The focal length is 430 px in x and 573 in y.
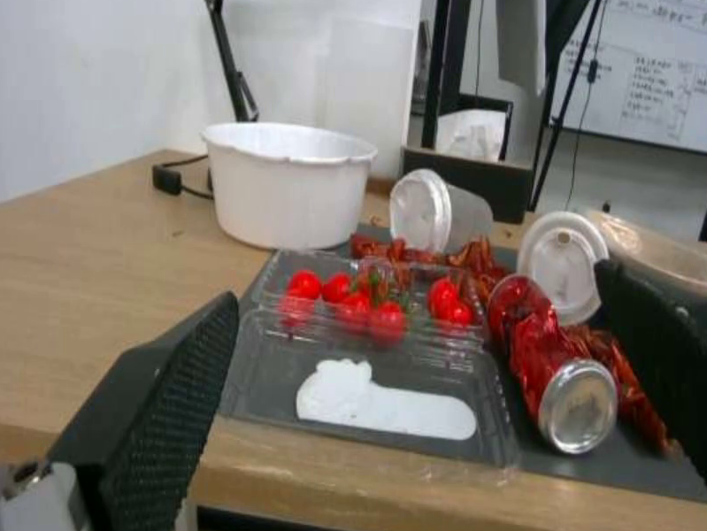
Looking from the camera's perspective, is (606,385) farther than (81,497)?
Yes

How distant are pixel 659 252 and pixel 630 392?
0.853 ft

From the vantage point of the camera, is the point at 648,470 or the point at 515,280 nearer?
the point at 648,470

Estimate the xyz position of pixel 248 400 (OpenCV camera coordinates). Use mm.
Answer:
(-67, 65, 284)

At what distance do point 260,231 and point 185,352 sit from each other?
1.363ft

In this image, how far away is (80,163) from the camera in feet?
2.977

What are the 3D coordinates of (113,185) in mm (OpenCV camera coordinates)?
(-348, -88, 645)

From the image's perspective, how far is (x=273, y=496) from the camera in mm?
243

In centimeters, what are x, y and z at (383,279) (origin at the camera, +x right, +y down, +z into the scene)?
(2.8, 0.9, 38.0)

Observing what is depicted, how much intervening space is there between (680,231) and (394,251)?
3.158 m

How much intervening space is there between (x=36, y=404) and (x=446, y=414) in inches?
9.98

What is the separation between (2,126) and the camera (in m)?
0.904

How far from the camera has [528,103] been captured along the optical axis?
2.565 metres

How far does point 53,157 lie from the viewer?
91.1 cm

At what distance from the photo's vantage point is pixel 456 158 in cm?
70.4

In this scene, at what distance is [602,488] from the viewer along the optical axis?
25.4 cm

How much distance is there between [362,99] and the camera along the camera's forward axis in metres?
0.768

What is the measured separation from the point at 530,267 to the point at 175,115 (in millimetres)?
720

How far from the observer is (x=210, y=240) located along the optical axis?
51.5 centimetres

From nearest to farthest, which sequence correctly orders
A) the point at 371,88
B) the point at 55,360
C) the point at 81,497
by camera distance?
the point at 81,497
the point at 55,360
the point at 371,88

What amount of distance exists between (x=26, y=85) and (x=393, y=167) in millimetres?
738

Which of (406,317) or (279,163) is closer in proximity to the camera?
(406,317)

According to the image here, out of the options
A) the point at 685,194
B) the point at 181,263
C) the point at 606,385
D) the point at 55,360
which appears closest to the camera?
the point at 606,385
